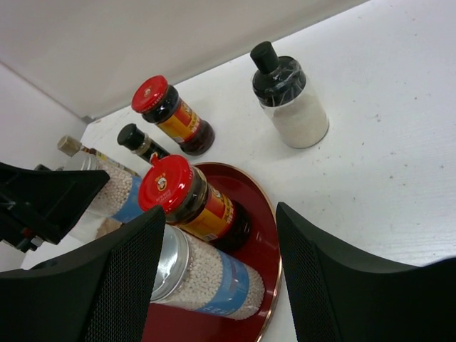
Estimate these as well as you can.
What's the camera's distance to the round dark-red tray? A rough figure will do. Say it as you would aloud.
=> Three hundred fifty-two millimetres.
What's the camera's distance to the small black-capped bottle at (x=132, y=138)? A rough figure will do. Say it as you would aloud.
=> Four hundred thirty-nine millimetres.
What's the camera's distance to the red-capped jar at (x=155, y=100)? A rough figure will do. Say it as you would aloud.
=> Three hundred eighty-eight millimetres.
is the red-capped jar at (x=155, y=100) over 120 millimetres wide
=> No.
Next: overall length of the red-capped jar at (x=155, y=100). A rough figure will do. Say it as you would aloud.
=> One hundred forty-three millimetres.
